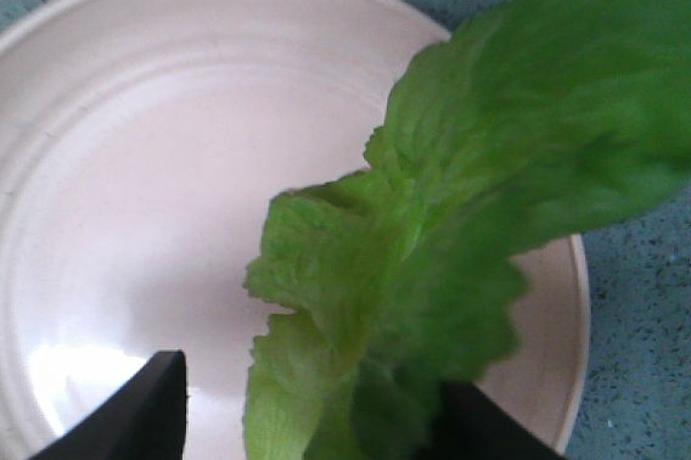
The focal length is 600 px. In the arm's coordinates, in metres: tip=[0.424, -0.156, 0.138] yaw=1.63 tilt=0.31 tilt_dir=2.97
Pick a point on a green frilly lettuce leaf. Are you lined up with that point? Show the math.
Green frilly lettuce leaf: pixel (538, 128)
Where the gripper would land: (283, 338)
Gap right in the image ≈ 0.037 m
Gap up in the image ≈ 0.052 m
Image right, in the arm's axes = (cos(yaw), sin(yaw)) = (cos(1.63), sin(1.63)) = (-0.059, 0.998)
Image up, in the arm's axes = (-sin(yaw), cos(yaw)) = (-0.998, -0.059)
Move = gap right · image right + gap up · image up = 0.037 · (-0.059, 0.998) + 0.052 · (-0.998, -0.059) = (-0.054, 0.034) m
Goal = tip + move = (0.424, -0.156) + (-0.054, 0.034) = (0.370, -0.122) m
Distance to move = √((-0.054)² + 0.034²) = 0.064 m
Lined up (within 0.02 m)? 0.064 ≥ 0.02, so no
